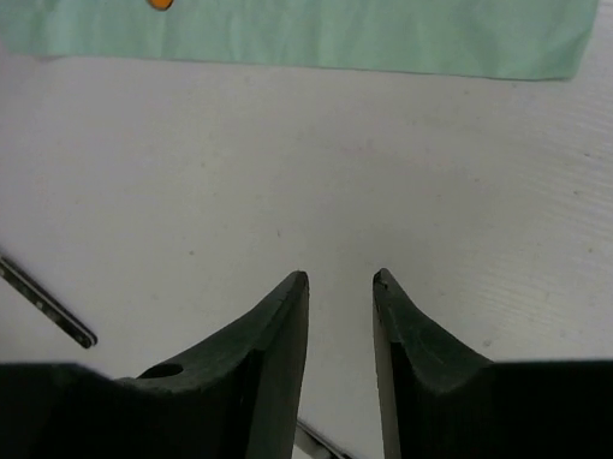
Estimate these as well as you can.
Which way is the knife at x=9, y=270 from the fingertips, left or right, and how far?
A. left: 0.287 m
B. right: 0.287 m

A. left: 0.287 m

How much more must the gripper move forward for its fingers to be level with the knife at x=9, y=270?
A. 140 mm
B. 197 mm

A. 140 mm

